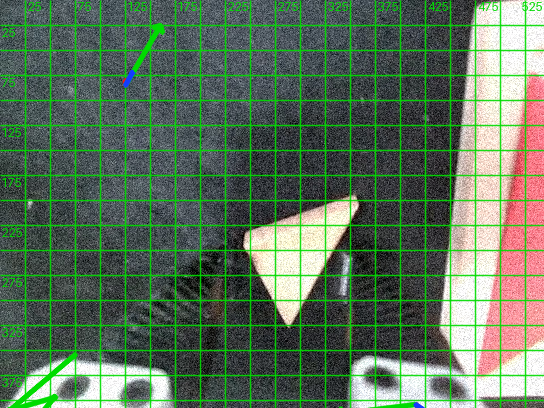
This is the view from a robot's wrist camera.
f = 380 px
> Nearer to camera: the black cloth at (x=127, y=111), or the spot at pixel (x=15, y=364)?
black cloth at (x=127, y=111)
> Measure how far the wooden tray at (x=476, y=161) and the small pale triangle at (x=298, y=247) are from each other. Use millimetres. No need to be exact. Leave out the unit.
55
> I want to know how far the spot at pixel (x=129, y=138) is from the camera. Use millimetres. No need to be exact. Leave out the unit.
116
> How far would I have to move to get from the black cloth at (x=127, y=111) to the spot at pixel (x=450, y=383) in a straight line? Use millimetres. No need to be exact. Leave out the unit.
104
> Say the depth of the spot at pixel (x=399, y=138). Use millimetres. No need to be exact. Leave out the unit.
108
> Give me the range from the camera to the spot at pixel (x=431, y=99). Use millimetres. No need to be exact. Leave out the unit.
102
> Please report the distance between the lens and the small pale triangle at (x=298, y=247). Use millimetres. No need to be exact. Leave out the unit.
121
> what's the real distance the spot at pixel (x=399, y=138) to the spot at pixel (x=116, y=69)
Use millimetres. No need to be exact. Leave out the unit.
81
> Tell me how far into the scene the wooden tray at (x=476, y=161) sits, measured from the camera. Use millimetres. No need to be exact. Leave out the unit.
103
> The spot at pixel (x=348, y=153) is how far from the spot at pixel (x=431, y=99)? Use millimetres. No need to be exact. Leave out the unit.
25
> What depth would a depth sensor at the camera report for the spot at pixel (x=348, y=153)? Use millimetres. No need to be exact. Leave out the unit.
111
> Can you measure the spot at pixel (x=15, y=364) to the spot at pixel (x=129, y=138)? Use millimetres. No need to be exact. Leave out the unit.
121
